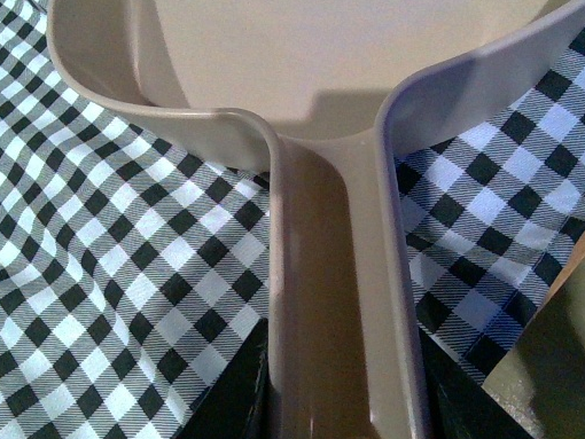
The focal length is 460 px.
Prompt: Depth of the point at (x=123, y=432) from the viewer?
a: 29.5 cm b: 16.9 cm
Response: b: 16.9 cm

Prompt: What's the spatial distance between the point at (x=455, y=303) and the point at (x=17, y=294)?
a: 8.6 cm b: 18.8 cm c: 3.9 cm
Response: b: 18.8 cm

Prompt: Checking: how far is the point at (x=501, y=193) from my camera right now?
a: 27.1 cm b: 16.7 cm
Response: b: 16.7 cm

